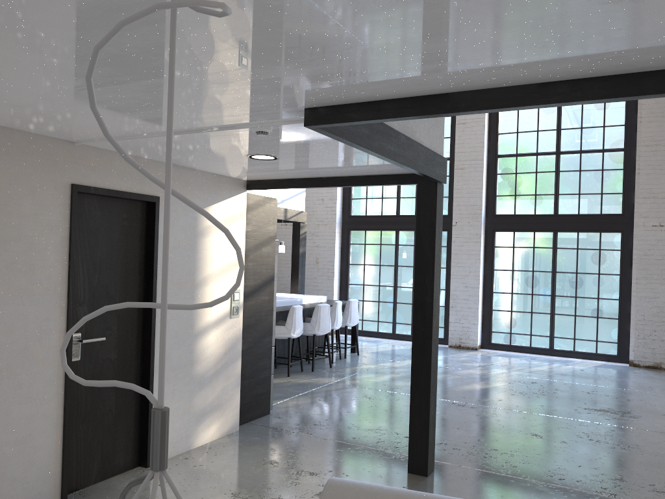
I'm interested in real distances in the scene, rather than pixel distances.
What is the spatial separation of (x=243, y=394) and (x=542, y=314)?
6748 millimetres

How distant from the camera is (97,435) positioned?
3.95 meters

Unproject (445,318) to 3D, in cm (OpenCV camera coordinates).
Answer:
(219, 115, 1113)

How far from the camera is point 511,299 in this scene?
34.8ft

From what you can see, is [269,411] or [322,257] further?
[322,257]

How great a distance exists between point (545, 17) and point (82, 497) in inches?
149

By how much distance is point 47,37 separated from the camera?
1.86 meters

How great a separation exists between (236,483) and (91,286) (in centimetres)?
169

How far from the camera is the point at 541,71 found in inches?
80.0

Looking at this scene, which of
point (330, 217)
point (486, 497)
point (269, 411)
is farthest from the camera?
point (330, 217)

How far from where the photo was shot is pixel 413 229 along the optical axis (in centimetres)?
1147

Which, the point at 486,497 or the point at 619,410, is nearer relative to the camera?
the point at 486,497

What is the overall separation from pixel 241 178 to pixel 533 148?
708cm

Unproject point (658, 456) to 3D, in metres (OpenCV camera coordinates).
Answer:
(2.79, 1.69, 4.93)

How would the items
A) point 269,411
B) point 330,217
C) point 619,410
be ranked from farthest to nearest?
point 330,217
point 619,410
point 269,411

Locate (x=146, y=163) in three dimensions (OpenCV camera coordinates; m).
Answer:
(-1.35, -0.69, 4.19)

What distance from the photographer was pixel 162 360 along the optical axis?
39cm

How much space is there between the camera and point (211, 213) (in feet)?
15.9

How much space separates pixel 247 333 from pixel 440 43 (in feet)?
13.4

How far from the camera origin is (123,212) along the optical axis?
13.4 ft

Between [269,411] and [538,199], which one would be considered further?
[538,199]

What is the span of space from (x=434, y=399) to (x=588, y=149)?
7382 mm

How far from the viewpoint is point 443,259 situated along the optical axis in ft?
36.8
